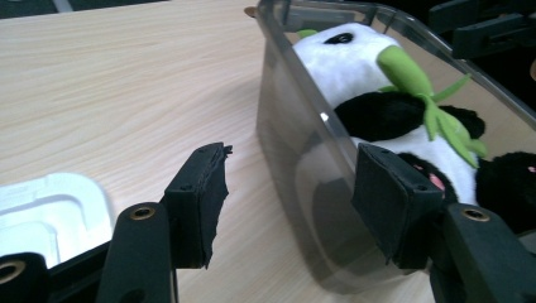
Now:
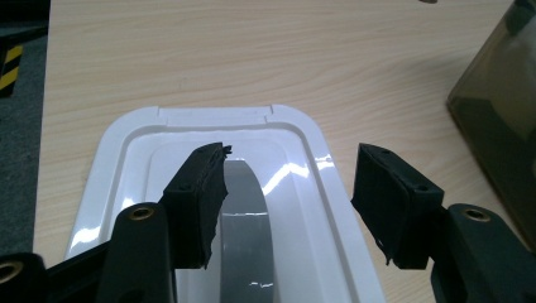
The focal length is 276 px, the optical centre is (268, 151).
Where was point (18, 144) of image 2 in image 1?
out of view
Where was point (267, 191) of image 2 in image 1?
hidden
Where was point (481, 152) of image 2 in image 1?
[276, 176]
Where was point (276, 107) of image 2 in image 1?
[52, 177]
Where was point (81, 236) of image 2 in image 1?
out of view
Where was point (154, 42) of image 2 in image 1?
out of view
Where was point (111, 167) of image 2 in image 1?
out of view
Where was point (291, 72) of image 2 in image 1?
[91, 124]
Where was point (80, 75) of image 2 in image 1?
out of view
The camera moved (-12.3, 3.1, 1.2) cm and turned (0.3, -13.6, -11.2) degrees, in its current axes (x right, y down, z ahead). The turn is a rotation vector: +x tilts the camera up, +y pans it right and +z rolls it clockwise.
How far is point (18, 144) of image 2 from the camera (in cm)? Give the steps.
Match in image 1: out of view, so can't triangulate
Estimated depth ≈ 88.5 cm
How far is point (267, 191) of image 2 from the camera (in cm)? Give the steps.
Match in image 1: hidden, so can't triangulate
Estimated depth ≈ 19.9 cm
